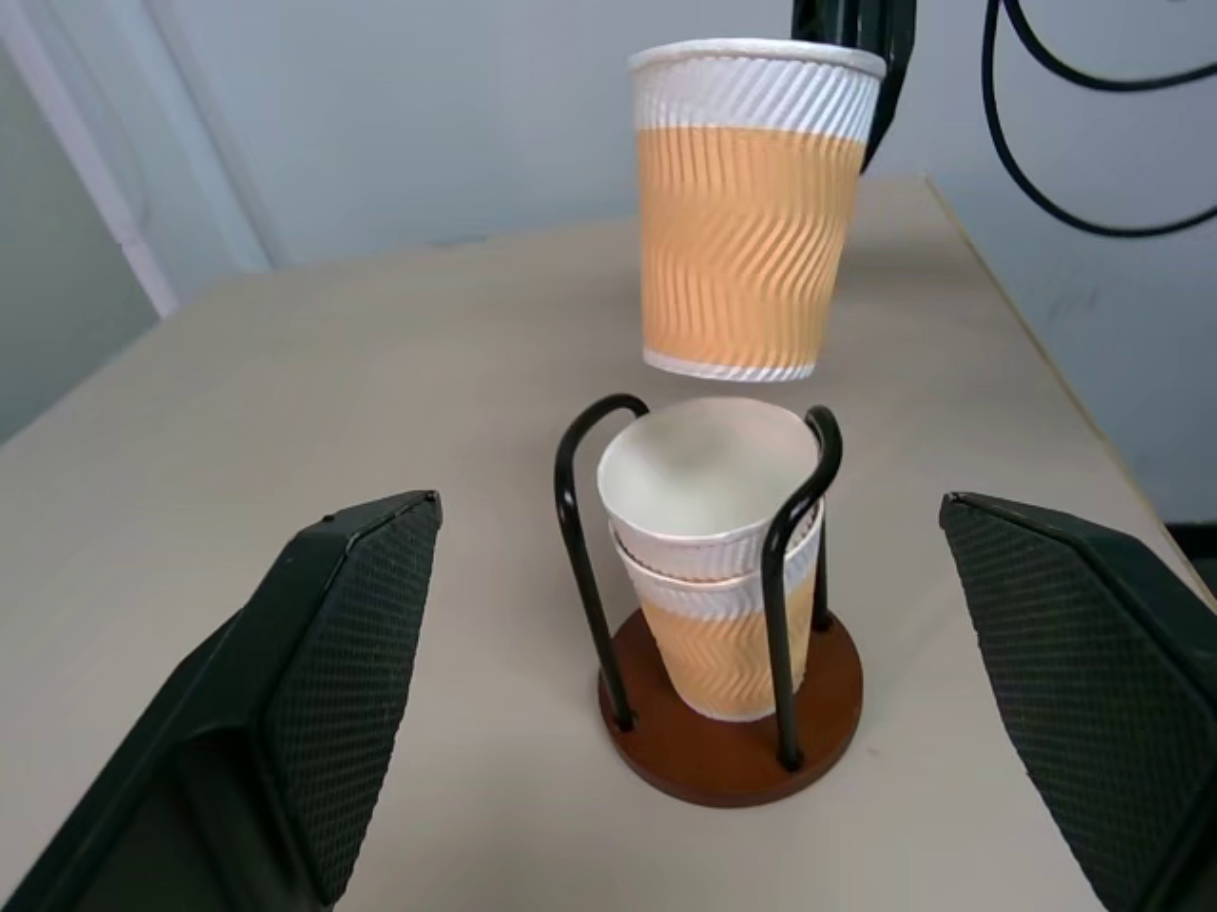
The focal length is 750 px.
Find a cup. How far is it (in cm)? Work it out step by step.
Pixel: (750, 124)
Opposite edges: (757, 40), (757, 380)
Span in the image = 380 - 40 = 340 px
Physical span ~ 8.8 cm
Depth = focal length * physical span / span in the image = 750 * 8.8 / 340 = 19.4 cm
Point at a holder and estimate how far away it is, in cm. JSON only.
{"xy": [695, 759], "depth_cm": 26.2}
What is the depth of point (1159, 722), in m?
0.06
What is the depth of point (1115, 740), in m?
0.07
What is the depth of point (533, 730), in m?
0.30
